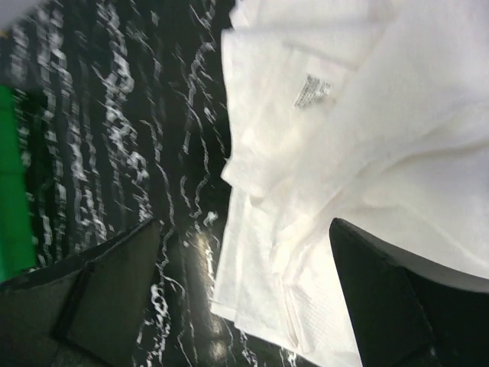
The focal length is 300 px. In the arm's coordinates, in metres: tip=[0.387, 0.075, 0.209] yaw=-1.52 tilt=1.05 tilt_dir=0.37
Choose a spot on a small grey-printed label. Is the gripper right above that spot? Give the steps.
Small grey-printed label: at (316, 89)
Spot straight below the gripper: (318, 221)
Offset right in the image ≈ 0.008 m
Offset up in the image ≈ 0.111 m
Image right, in the arm's axes = (cos(yaw), sin(yaw)) = (cos(-1.52), sin(-1.52)) = (0.051, -0.999)
Image up, in the arm's axes = (-sin(yaw), cos(yaw)) = (0.999, 0.051)
Move = offset right · image right + offset up · image up = 0.008 · (0.051, -0.999) + 0.111 · (0.999, 0.051) = (0.111, -0.002) m
Target = tip + move = (0.387, 0.075) + (0.111, -0.002) = (0.498, 0.073) m
Distance to move = √(0.111² + (-0.002)²) = 0.111 m
Lined up (within 0.02 m)? 0.111 ≥ 0.02, so no
